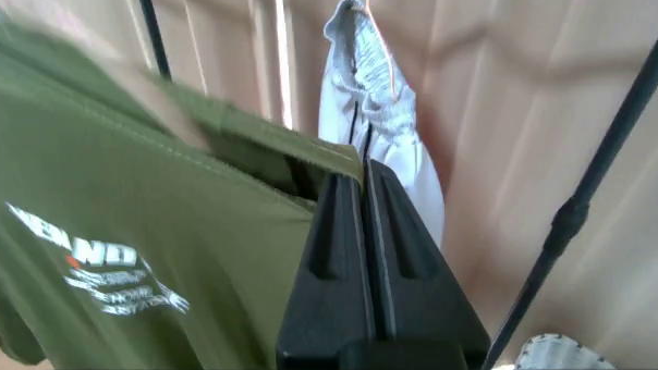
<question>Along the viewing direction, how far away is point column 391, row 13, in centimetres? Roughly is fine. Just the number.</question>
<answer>55</answer>
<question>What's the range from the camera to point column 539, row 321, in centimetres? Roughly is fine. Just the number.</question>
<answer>78</answer>
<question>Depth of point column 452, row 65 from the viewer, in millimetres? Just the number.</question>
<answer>574</answer>
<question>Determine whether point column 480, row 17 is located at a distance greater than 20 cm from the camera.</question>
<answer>Yes</answer>
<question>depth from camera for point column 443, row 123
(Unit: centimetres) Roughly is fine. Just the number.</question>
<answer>65</answer>
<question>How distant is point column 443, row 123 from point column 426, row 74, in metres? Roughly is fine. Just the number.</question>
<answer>0.10</answer>
